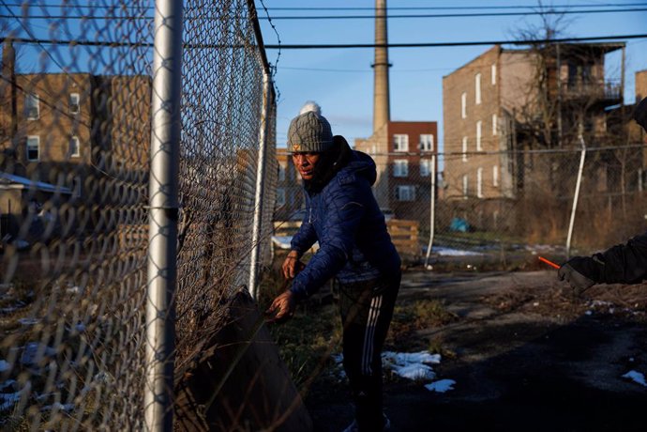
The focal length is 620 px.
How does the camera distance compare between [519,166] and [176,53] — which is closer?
[176,53]

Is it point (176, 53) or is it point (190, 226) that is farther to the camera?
point (190, 226)

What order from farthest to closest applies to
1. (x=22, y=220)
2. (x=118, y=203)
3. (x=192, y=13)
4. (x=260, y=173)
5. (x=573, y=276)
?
1. (x=260, y=173)
2. (x=573, y=276)
3. (x=192, y=13)
4. (x=118, y=203)
5. (x=22, y=220)

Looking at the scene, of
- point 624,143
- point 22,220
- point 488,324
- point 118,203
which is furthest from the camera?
point 624,143

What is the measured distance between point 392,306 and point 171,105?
7.09 feet

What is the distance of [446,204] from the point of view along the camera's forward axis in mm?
19203

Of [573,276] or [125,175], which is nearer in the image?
[125,175]

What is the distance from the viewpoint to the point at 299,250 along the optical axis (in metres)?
3.88

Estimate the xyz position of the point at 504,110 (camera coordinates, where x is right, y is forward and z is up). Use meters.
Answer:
(9.98, 34.03, 5.80)

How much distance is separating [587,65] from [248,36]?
33.8 metres

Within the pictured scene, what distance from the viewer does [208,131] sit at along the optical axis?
282 cm

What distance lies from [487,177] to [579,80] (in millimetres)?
7693

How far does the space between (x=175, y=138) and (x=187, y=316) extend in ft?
3.31

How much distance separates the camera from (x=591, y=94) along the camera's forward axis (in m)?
31.8

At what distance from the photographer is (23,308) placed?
667cm

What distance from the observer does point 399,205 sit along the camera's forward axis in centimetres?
2362

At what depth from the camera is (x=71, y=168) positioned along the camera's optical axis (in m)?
1.39

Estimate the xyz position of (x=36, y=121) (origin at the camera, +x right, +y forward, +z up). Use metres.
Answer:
(-0.58, 1.25, 0.19)

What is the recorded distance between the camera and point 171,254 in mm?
1798

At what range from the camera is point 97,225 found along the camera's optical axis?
158 centimetres

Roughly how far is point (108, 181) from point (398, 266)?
7.24 ft

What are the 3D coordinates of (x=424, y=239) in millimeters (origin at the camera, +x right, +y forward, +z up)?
(2520, 15461, -574)

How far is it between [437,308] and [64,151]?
633cm
